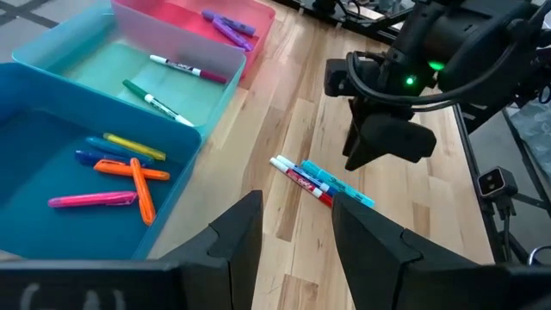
point (13, 130) z distance from camera: 347 millimetres
point (428, 150) z distance from camera: 273 millimetres
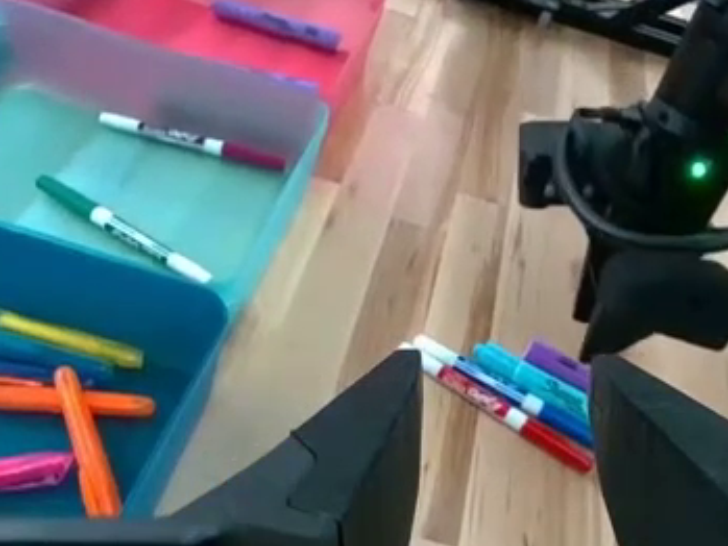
point (96, 98) z distance from camera: 529 millimetres
point (11, 171) z distance from camera: 478 millimetres
